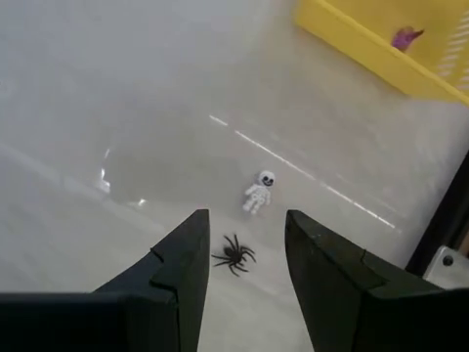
Operator: What is the depth gap between the gripper fingertips and the black spider near (234, 253), along the approach direction only? Reply in plain English.
Robot: In the pointing direction, the distance still to close between the jaws and the black spider near (234, 253) is 12.3 cm.
Operator: Where does the black spider near (234, 253) sit laterally compared with the fingertips? Reply in plain English.
Robot: The lateral offset of the black spider near (234, 253) from the gripper fingertips is 0.4 cm to the left.
